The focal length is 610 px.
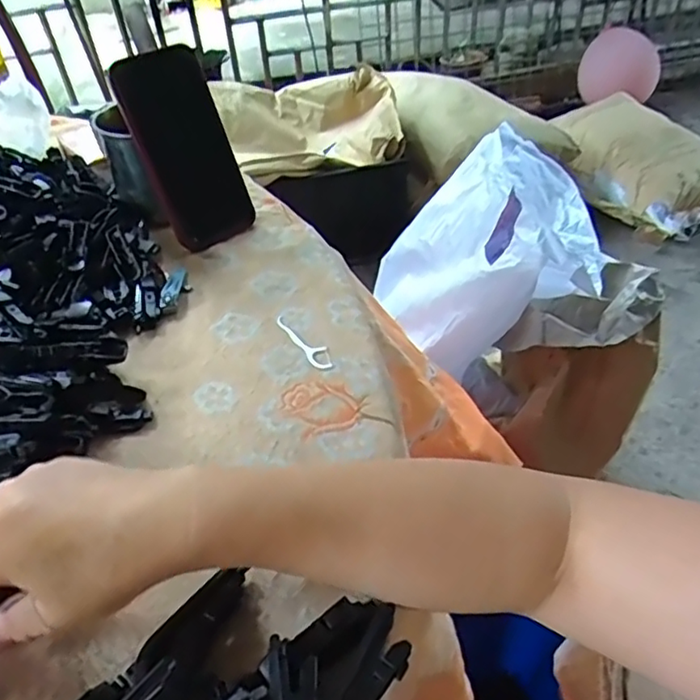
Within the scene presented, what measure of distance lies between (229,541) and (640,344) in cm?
90.8

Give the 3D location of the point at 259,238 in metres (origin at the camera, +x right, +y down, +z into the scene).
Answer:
(-0.083, -0.102, 0.564)

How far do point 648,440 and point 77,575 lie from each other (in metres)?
1.373

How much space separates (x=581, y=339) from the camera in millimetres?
1038

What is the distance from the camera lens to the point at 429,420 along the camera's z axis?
2.272ft

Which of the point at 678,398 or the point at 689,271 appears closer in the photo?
the point at 678,398

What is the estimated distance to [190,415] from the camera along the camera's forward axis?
40.8 cm

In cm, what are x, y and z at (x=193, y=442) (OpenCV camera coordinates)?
(-10.0, 5.9, 38.9)

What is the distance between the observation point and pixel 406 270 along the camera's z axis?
1.106 meters

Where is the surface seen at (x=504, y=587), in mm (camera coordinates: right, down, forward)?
(77, 118, 305)

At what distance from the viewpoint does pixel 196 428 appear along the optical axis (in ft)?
1.309

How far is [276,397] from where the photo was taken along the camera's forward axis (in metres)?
0.417

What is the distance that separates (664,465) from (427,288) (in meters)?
0.726

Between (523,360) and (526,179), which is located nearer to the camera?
(526,179)

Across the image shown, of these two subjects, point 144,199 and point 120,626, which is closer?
point 120,626

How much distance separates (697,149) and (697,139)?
119 mm

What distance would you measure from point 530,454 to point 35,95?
93.5 centimetres

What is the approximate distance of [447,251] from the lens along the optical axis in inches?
37.31

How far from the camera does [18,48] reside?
1696 millimetres

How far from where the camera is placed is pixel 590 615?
0.957ft

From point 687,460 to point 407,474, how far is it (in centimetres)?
125.9

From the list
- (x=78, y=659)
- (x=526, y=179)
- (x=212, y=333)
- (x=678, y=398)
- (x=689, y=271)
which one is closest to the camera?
(x=78, y=659)

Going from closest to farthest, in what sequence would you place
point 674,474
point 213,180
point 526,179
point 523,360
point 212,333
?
point 212,333 → point 213,180 → point 526,179 → point 523,360 → point 674,474
